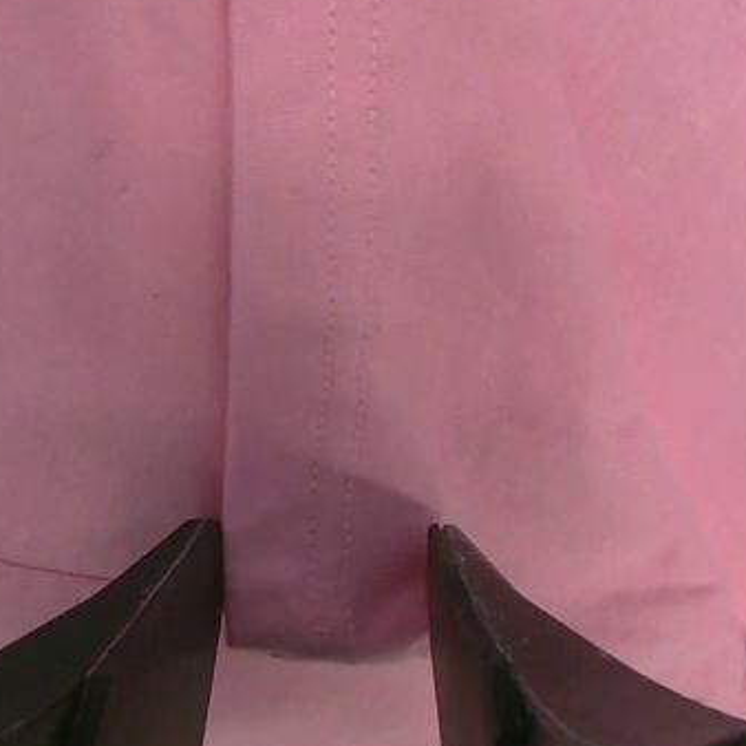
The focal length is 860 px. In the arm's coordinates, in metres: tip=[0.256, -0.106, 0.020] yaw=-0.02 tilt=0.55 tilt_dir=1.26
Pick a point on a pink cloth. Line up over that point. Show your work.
Pink cloth: pixel (588, 215)
Where the gripper would land: (320, 535)
Error right in the image ≈ 0.048 m
Error up in the image ≈ 0.054 m
Image right, in the arm's axes = (cos(yaw), sin(yaw)) = (cos(-0.02), sin(-0.02)) = (1.000, -0.020)
Image up, in the arm's axes = (-sin(yaw), cos(yaw)) = (0.020, 1.000)
Move = error right × image right + error up × image up = 0.048 × (1.000, -0.020) + 0.054 × (0.020, 1.000) = (0.049, 0.053) m
Target = tip + move = (0.256, -0.106) + (0.049, 0.053) = (0.305, -0.053) m
Distance to move = √(0.049² + 0.053²) = 0.072 m
Already lined up (within 0.02 m)? 0.072 ≥ 0.02, so no
